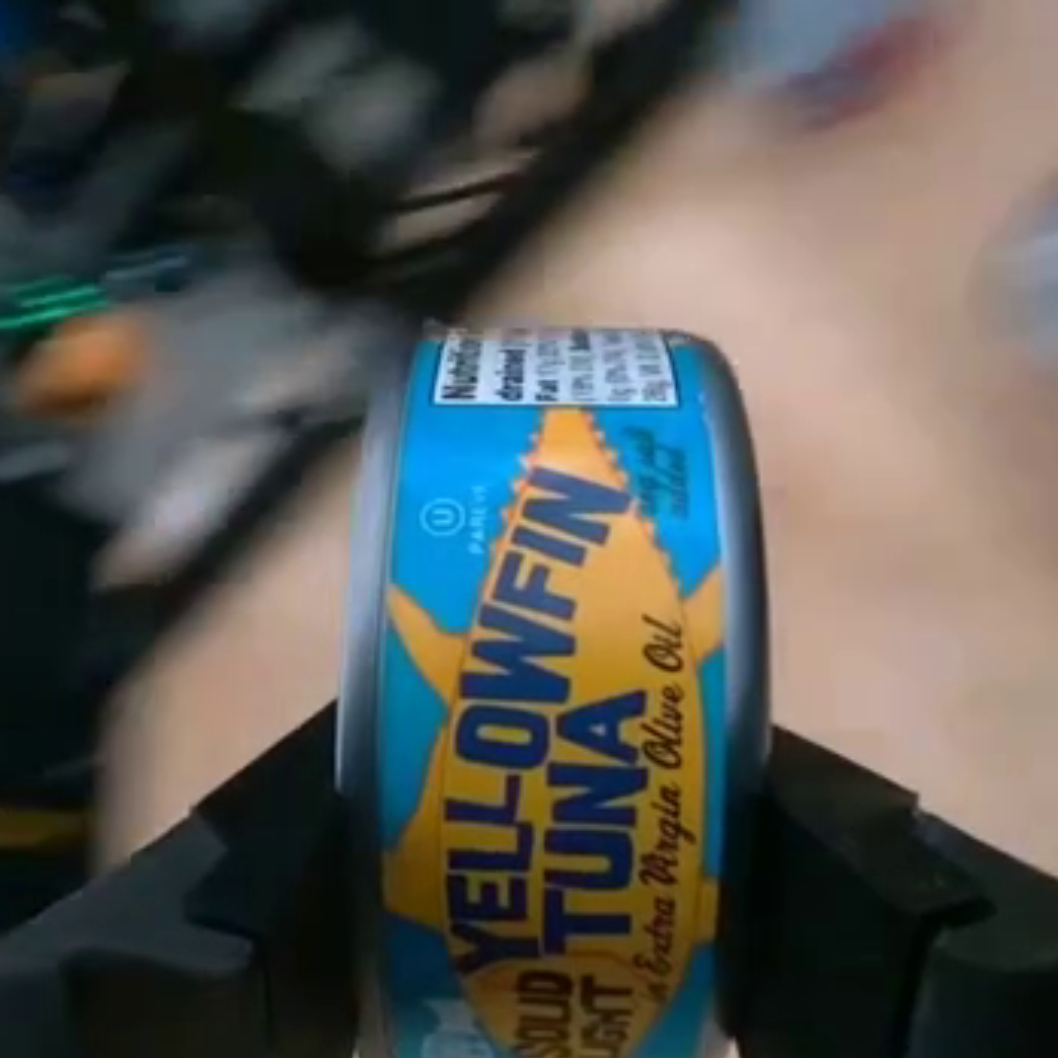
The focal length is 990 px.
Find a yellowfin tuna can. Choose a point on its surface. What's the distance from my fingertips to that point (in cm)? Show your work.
Where the fingertips would meet: at (546, 730), depth ≈ 11.0 cm
Yellowfin tuna can: at (560, 706), depth ≈ 7.5 cm
Forward = object depth − fingertip depth = 7.5 − 11.0 = -3.5 cm
Right of the fingertips ≈ -0.2 cm
Down from the fingertips ≈ -0.8 cm
Total distance = √(forward² + right² + down²) = √((-3.5)² + (-0.2)² + (-0.8)²) = 3.6 cm
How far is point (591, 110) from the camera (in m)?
0.546
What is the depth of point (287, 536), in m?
0.660
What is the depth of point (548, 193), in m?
0.559
